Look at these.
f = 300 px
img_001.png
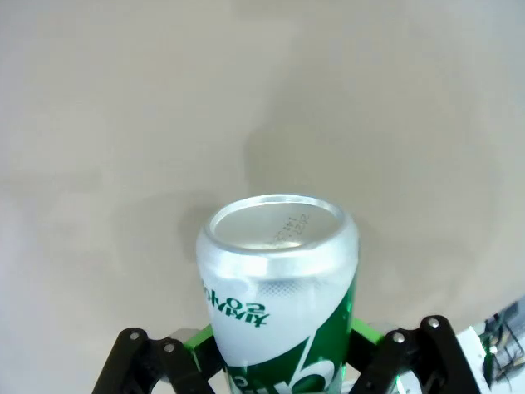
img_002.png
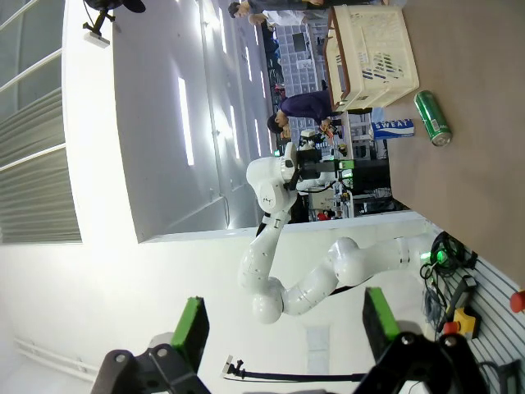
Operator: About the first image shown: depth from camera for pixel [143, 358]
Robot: about 9.3 centimeters
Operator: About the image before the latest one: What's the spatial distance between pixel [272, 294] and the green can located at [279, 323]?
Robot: about 1.1 centimeters
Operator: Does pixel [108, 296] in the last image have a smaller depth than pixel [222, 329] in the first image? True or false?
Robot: false
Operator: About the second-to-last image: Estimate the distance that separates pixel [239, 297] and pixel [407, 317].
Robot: about 22.6 centimeters
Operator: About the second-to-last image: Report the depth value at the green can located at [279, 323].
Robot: about 8.3 centimeters
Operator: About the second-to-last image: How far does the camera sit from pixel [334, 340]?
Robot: about 9.2 centimeters
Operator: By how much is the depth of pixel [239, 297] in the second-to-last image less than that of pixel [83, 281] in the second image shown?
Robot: 190.5 centimeters
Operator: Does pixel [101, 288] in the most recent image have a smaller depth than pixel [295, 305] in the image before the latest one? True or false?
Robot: false
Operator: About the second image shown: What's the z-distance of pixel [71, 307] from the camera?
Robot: about 204.0 centimeters
